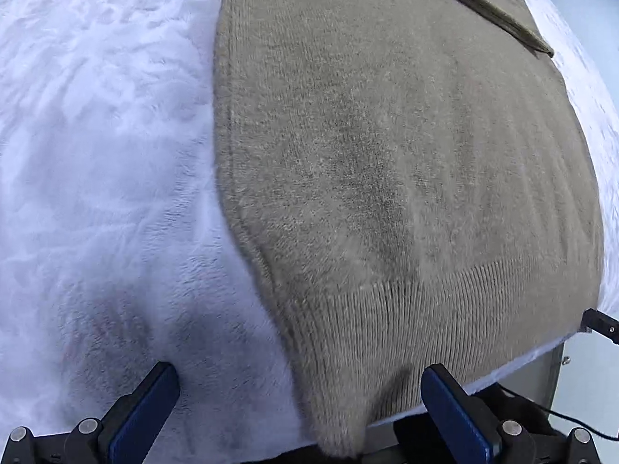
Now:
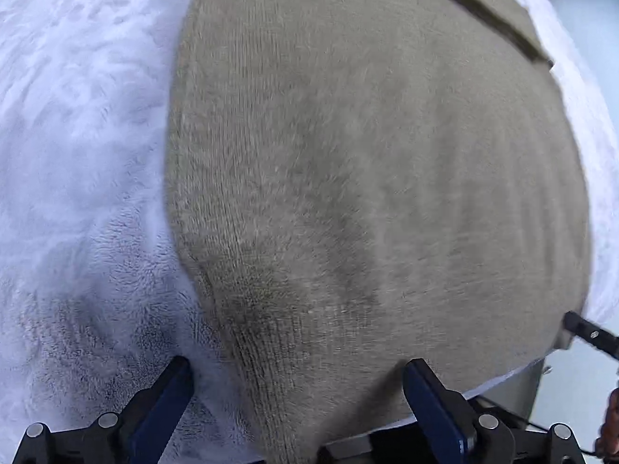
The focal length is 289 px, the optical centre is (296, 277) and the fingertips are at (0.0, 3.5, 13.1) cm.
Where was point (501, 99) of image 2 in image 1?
[509, 90]
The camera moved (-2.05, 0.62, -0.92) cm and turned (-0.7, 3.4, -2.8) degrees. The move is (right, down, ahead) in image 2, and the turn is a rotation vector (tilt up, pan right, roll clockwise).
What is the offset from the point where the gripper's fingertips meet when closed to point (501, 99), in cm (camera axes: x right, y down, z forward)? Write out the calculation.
Match in image 1: (509, 90)
Lens distortion: too large to triangulate
Estimated depth ≈ 15.8 cm
Right of the camera ≈ 17.1 cm
Down from the camera ≈ -14.8 cm
Offset = (right, down, depth) - fingertips = (17.1, -14.8, 15.8) - (0.0, 3.5, 13.1) = (17.1, -18.3, 2.7) cm
Between the fingers? no
